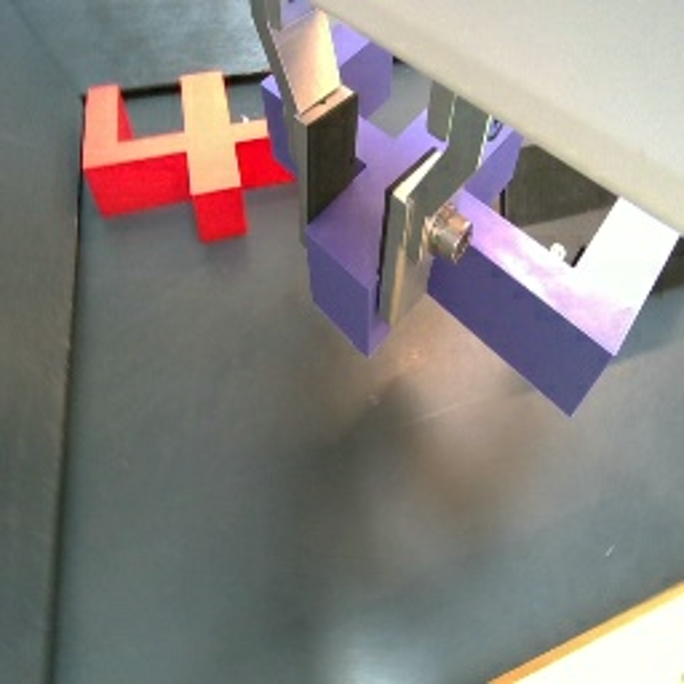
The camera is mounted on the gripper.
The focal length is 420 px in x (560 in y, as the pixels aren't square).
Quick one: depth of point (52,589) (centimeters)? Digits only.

17.1

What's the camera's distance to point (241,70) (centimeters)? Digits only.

34.8

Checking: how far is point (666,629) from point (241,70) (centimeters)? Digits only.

37.1

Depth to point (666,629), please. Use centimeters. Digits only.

13.7

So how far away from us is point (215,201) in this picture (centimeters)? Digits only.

25.6

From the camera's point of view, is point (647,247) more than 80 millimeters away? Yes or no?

yes

